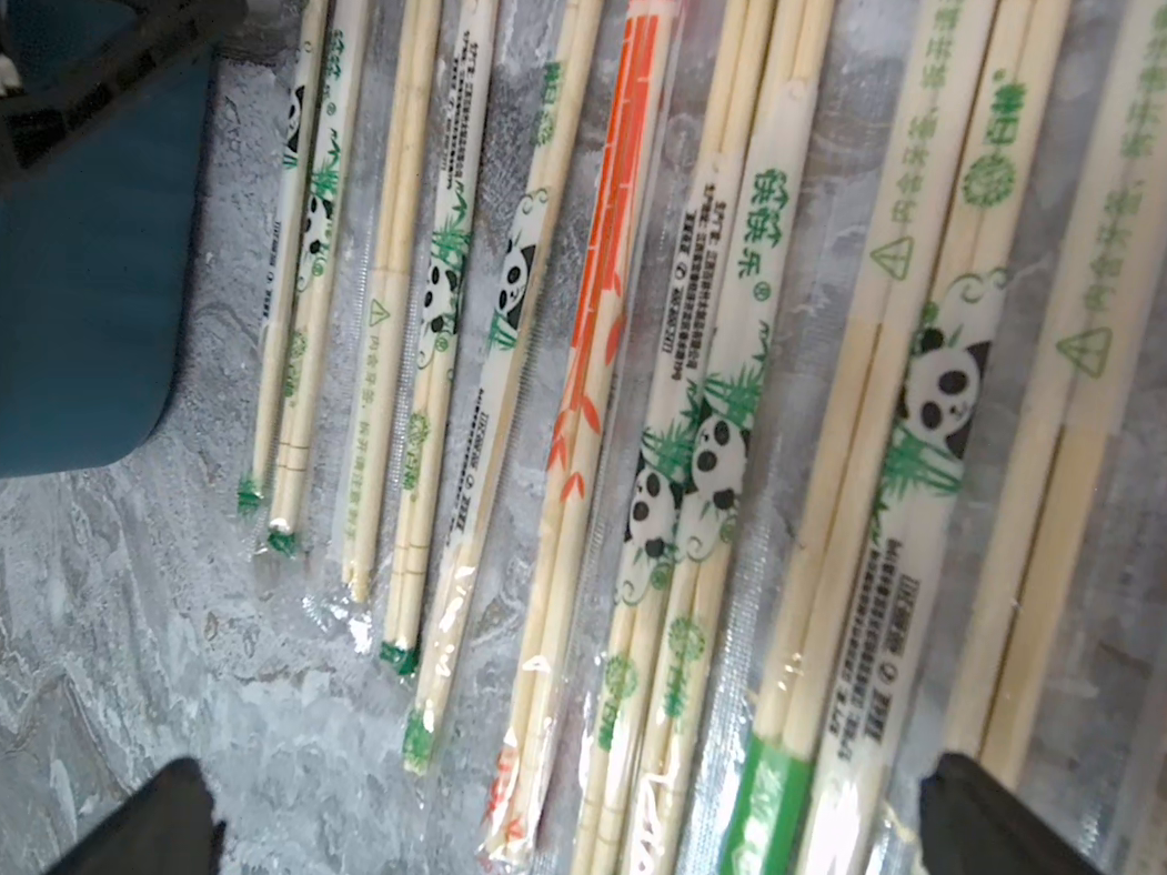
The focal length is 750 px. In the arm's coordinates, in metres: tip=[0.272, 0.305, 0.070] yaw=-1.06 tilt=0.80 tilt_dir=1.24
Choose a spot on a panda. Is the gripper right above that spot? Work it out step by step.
Panda: at (945, 370)
Where the gripper would land: (750, 695)
Error right in the image: about 0.036 m
Error up in the image: about 0.056 m
Image right, in the arm's axes = (cos(yaw), sin(yaw)) = (cos(-1.06), sin(-1.06)) = (0.489, -0.872)
Image up, in the arm's axes = (-sin(yaw), cos(yaw)) = (0.872, 0.489)
Move = error right * image right + error up * image up = 0.036 * (0.489, -0.872) + 0.056 * (0.872, 0.489) = (0.066, -0.004) m
New position = tip + move = (0.272, 0.305) + (0.066, -0.004) = (0.338, 0.301) m
Distance to move = sqrt(0.066^2 + (-0.004)^2) = 0.066 m
Lined up (within 0.02 m)? 0.066 >= 0.02, so no
